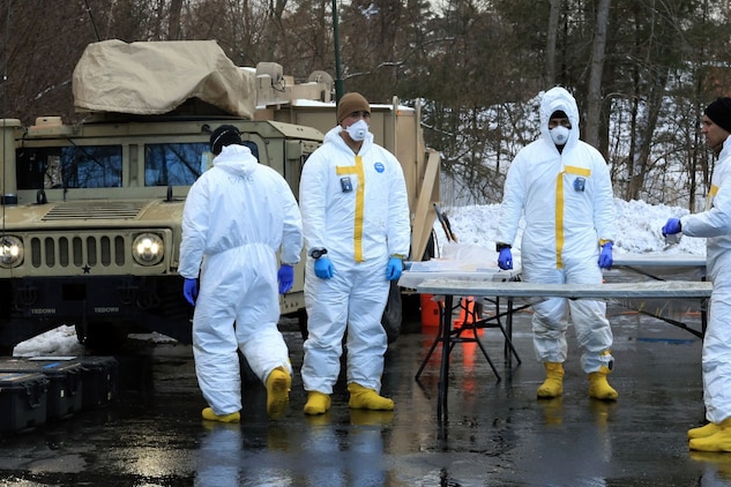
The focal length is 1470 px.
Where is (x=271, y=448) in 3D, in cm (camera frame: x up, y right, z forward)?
(-109, -50, 781)

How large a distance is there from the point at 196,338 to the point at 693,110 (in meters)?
24.3

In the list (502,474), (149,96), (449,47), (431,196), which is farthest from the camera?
(449,47)

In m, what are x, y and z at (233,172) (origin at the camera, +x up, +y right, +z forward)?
(0.43, -0.79, 8.85)

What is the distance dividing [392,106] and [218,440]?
6.03 m

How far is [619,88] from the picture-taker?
3382 centimetres

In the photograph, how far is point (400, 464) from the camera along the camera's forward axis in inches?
288

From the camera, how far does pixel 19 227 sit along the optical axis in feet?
33.9

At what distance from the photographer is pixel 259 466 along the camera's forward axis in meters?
7.26

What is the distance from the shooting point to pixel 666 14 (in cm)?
2875

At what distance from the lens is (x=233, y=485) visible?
6.80 metres

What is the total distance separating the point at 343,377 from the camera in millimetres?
10869

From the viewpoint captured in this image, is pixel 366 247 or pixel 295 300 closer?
pixel 366 247

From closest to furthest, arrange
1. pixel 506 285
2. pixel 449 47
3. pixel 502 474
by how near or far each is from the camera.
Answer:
1. pixel 502 474
2. pixel 506 285
3. pixel 449 47

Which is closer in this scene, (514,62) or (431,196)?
(431,196)

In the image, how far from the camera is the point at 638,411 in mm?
9039

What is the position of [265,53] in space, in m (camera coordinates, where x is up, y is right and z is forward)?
(3.47, -1.84, 26.90)

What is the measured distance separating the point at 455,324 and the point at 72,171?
421cm

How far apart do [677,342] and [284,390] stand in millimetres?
5531

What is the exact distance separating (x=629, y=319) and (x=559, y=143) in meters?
6.19

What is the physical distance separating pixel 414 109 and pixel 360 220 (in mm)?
5609

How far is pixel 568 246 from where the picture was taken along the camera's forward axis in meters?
9.47

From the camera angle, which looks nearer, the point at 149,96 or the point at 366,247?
the point at 366,247
